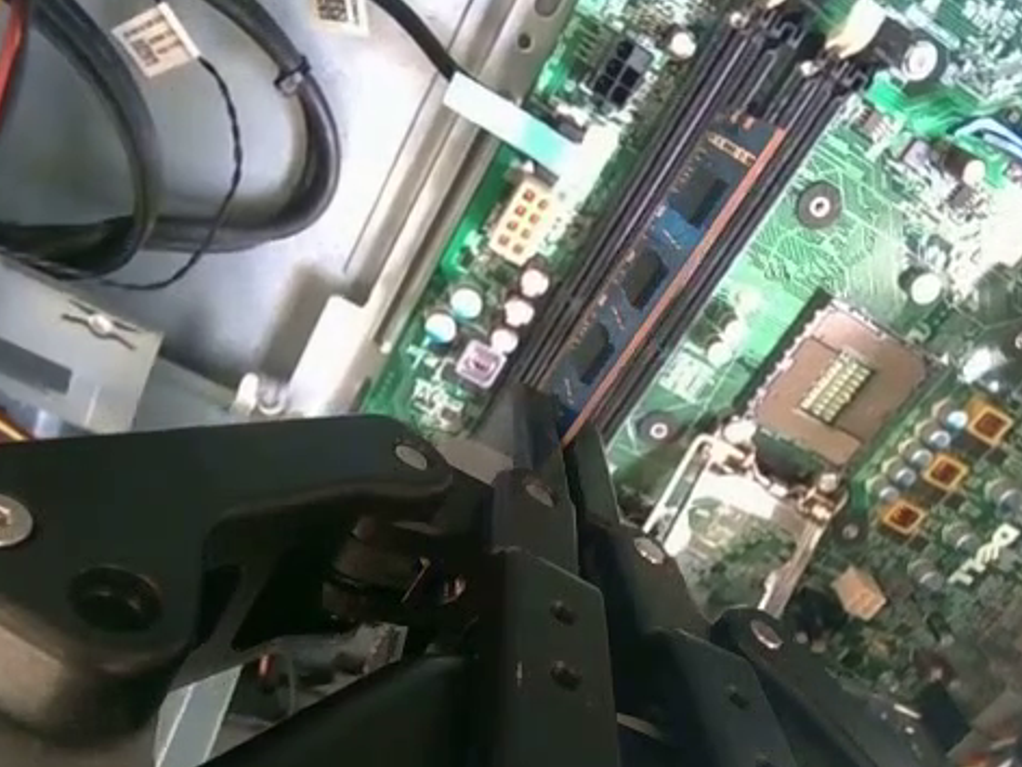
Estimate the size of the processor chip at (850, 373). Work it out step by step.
Physical span ~ 3.9 cm
Endpoints: (798, 444), (882, 332)
Span in the image = sqrt((882 - 798)**2 + (444 - 332)**2) = 140 px
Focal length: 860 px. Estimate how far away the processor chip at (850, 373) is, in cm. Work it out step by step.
Distance from the camera = focal length * physical span / span in the image = 860 * 3.9 / 140 = 24.0 cm
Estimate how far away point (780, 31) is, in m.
0.192
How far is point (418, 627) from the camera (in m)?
0.110
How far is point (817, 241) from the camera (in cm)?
22.6
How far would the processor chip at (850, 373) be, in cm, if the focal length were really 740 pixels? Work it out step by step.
Distance from the camera = focal length * physical span / span in the image = 740 * 3.9 / 140 = 20.6 cm
